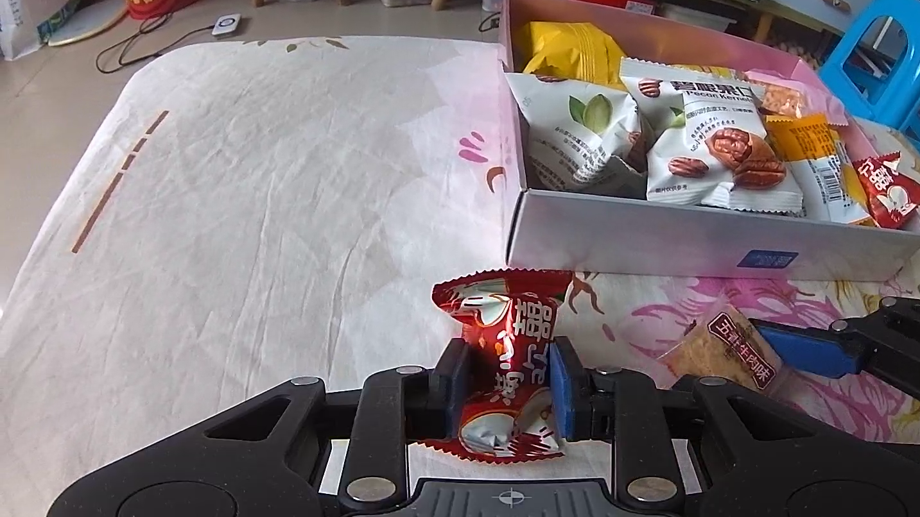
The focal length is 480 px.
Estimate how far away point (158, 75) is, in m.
0.247
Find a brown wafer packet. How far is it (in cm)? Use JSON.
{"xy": [722, 344], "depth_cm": 16.9}
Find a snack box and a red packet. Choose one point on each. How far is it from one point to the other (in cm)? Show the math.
Snack box: pixel (562, 231), depth: about 18.2 cm
Red packet: pixel (504, 309), depth: about 14.3 cm
Offset in the image plane: about 3.2 cm
Depth offset = 18.2 - 14.3 = 3.9 cm
Distance = sqrt(offset in the image plane^2 + depth offset^2) = sqrt(3.2^2 + 3.9^2) = 5.0 cm
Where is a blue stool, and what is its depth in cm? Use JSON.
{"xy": [893, 101], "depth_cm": 80.0}
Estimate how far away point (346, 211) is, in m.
0.206
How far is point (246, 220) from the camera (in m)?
0.191
